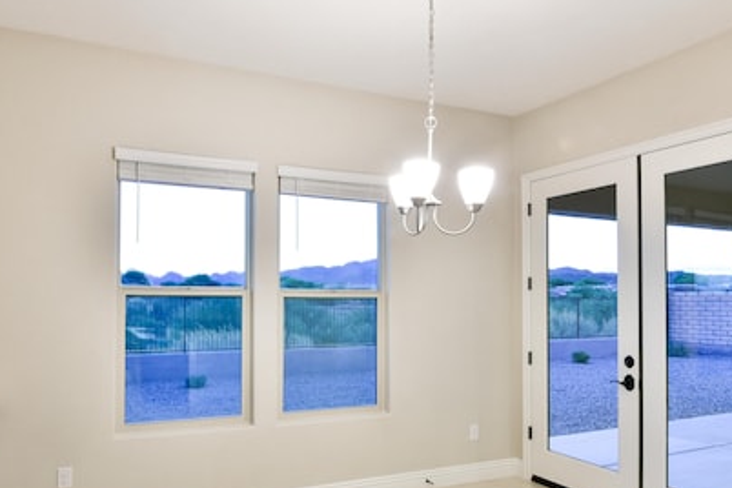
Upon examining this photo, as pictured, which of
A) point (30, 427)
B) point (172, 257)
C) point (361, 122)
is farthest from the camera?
point (361, 122)

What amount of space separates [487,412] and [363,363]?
1.18 metres

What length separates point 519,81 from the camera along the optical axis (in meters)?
4.20

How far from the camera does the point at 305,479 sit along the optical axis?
12.3 feet

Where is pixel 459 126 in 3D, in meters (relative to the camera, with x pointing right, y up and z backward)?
(0.72, 0.92, -4.70)

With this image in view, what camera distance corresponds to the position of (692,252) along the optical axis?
3.66m

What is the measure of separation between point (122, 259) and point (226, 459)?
1.46m

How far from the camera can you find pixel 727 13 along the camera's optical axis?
3360 millimetres

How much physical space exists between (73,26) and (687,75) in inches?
143

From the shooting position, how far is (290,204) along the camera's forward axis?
3963 mm

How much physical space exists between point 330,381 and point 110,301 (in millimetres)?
1646

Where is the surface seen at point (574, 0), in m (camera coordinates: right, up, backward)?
(1.05, 1.23, -3.16)

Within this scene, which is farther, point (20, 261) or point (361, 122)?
point (361, 122)

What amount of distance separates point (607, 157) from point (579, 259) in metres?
0.74

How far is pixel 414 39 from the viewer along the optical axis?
3.52m

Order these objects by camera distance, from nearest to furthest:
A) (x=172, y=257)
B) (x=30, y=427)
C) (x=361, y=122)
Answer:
1. (x=30, y=427)
2. (x=172, y=257)
3. (x=361, y=122)

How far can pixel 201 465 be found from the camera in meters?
3.42

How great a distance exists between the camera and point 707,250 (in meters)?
3.59

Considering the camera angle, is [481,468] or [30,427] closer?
[30,427]

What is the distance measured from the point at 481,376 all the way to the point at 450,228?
1.22m

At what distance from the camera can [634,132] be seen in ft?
13.2

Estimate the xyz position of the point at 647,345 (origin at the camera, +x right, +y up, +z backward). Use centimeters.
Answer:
(180, -67, -383)

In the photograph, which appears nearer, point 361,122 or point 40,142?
point 40,142
